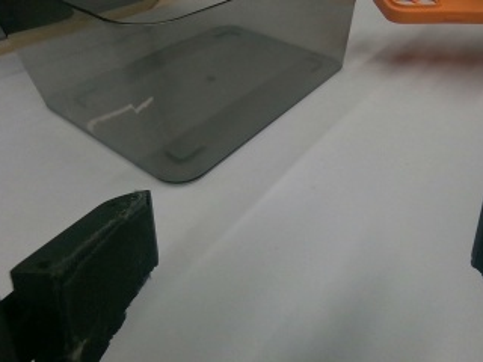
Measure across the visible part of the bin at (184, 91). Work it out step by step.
Real size ≈ 24.0 cm
Edge pixels: (62, 117), (340, 68)
Size in the image = √((340 − 62)² + (117 − 68)²) = 282 px
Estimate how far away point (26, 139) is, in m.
0.231
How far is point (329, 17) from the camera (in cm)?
25.6
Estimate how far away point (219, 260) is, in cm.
17.5
